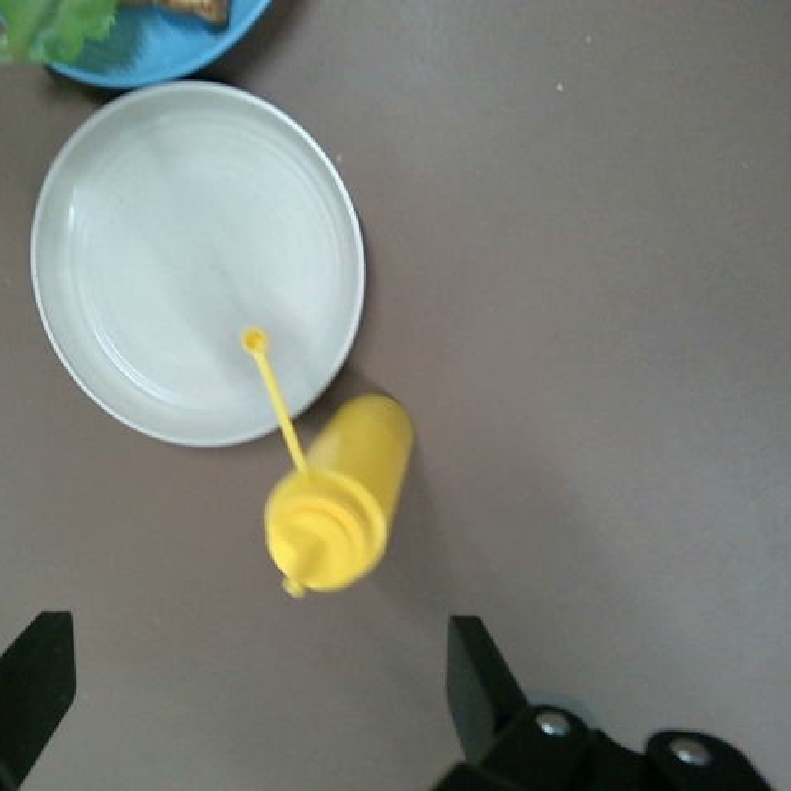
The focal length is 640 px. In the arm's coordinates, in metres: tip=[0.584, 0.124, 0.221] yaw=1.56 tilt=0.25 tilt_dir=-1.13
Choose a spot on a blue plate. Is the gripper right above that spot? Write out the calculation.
Blue plate: pixel (152, 45)
Where the gripper would land: (321, 517)
Error right in the picture ≈ -0.117 m
Error up in the picture ≈ 0.207 m
Picture right, in the arm's axes = (cos(yaw), sin(yaw)) = (cos(1.56), sin(1.56)) = (0.011, 1.000)
Picture up, in the arm's axes = (-sin(yaw), cos(yaw)) = (-1.000, 0.011)
Move = error right × picture right + error up × picture up = -0.117 × (0.011, 1.000) + 0.207 × (-1.000, 0.011) = (-0.208, -0.115) m
Goal = tip + move = (0.584, 0.124) + (-0.208, -0.115) = (0.376, 0.009) m
Distance to move = √((-0.208)² + (-0.115)²) = 0.238 m
Lined up (within 0.02 m)? 0.238 ≥ 0.02, so no
